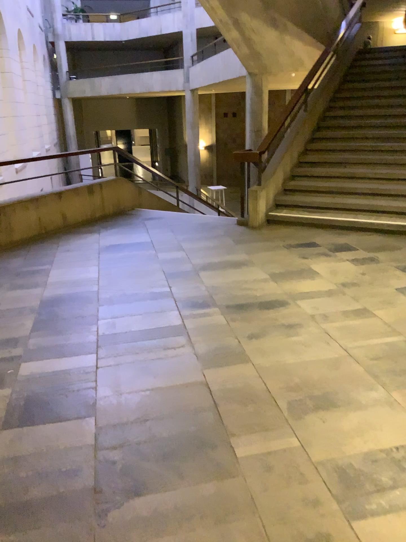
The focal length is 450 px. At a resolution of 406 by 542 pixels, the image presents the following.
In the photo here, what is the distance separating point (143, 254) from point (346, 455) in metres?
3.19

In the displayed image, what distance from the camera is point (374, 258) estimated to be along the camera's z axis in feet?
14.3

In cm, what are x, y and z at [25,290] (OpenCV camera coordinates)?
(-152, 21, 386)

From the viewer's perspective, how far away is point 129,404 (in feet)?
7.63

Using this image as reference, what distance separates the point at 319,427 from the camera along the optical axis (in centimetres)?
212

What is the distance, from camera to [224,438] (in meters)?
2.06

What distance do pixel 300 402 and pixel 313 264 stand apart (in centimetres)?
213

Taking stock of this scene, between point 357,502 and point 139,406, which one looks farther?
point 139,406

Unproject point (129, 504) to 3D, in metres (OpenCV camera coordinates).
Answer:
(-0.28, 0.92, 1.74)

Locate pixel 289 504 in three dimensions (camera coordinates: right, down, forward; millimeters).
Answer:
(334, 911, 1712)

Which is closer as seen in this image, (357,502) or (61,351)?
(357,502)

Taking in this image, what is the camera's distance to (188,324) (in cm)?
318

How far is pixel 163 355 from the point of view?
2787 mm

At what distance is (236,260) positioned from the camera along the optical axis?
174 inches

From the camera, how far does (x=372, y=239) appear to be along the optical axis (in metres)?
4.96

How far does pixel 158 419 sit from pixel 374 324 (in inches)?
66.3

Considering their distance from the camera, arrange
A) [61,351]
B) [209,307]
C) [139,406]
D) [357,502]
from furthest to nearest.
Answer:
[209,307], [61,351], [139,406], [357,502]

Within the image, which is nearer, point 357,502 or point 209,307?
point 357,502

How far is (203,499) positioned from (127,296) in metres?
2.13

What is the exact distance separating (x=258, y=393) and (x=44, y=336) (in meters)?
1.53

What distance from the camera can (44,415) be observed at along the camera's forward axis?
2.26 meters

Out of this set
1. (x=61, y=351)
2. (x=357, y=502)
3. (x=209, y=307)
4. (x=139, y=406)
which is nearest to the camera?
(x=357, y=502)

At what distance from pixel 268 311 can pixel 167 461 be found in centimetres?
162
